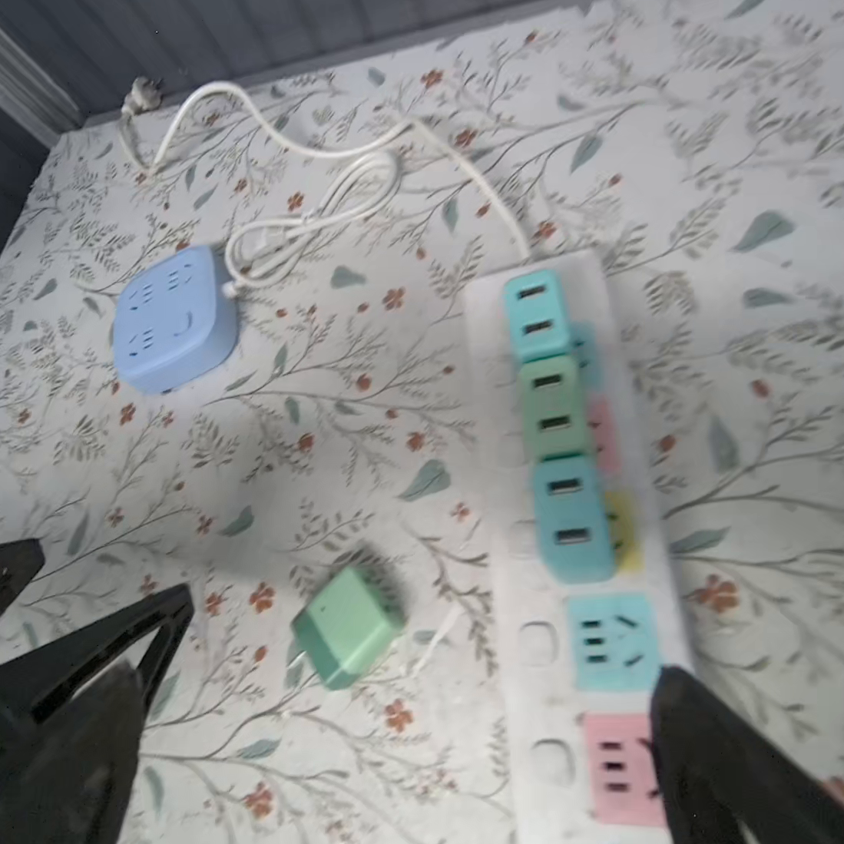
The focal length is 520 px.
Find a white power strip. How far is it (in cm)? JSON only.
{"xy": [564, 838], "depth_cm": 19.9}
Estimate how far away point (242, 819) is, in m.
0.275
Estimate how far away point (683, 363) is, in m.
0.274
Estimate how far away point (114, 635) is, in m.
0.173
